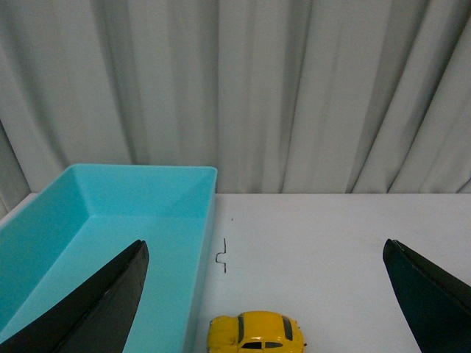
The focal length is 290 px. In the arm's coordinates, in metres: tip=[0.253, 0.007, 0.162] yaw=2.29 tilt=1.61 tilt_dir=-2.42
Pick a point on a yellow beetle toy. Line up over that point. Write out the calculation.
Yellow beetle toy: pixel (256, 332)
Spot straight below the gripper: below the image
Error right in the image ≈ 0.017 m
Error up in the image ≈ 0.111 m
Image right, in the arm's axes = (cos(yaw), sin(yaw)) = (cos(2.29), sin(2.29)) = (-0.659, 0.752)
Image up, in the arm's axes = (-sin(yaw), cos(yaw)) = (-0.752, -0.659)
Move = error right · image right + error up · image up = 0.017 · (-0.659, 0.752) + 0.111 · (-0.752, -0.659) = (-0.095, -0.060) m
Target = tip + move = (0.253, 0.007) + (-0.095, -0.060) = (0.158, -0.053) m
Distance to move = √((-0.095)² + (-0.060)²) = 0.112 m
Lined up to begin with (within 0.02 m)? 0.112 ≥ 0.02, so no
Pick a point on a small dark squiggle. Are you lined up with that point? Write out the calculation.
Small dark squiggle: pixel (223, 256)
Spot straight below the gripper: below the image
Error right in the image ≈ -0.022 m
Error up in the image ≈ 0.261 m
Image right, in the arm's axes = (cos(yaw), sin(yaw)) = (cos(2.29), sin(2.29)) = (-0.659, 0.752)
Image up, in the arm's axes = (-sin(yaw), cos(yaw)) = (-0.752, -0.659)
Move = error right · image right + error up · image up = -0.022 · (-0.659, 0.752) + 0.261 · (-0.752, -0.659) = (-0.182, -0.189) m
Target = tip + move = (0.253, 0.007) + (-0.182, -0.189) = (0.071, -0.182) m
Distance to move = √((-0.182)² + (-0.189)²) = 0.262 m
Lined up (within 0.02 m)? 0.262 ≥ 0.02, so no
